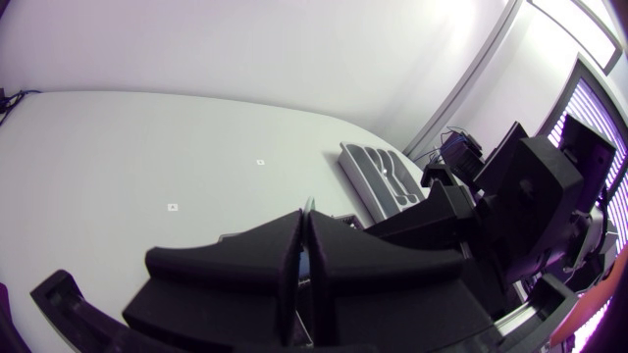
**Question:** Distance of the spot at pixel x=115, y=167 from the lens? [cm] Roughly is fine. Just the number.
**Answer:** 31

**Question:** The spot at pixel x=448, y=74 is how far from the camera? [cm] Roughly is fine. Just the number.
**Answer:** 102

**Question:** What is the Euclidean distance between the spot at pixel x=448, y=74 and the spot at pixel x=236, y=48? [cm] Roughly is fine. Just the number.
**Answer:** 114

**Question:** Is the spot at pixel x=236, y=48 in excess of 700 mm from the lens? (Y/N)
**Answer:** N

